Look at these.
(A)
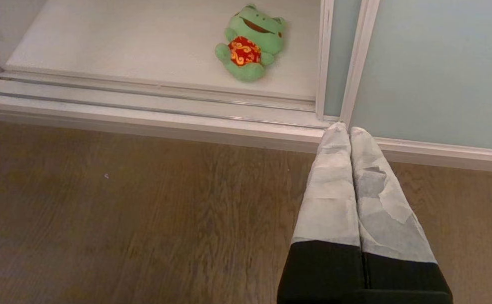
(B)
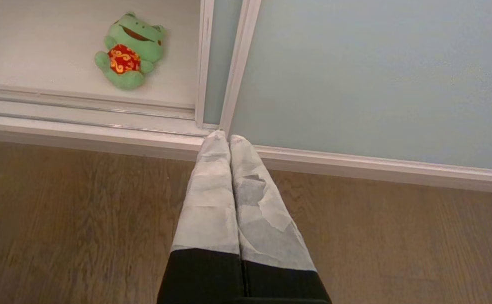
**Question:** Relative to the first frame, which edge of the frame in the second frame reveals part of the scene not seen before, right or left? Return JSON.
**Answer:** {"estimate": "right"}

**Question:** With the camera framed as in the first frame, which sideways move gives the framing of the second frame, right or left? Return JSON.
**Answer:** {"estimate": "right"}

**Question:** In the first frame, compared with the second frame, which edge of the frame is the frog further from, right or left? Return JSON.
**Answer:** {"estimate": "left"}

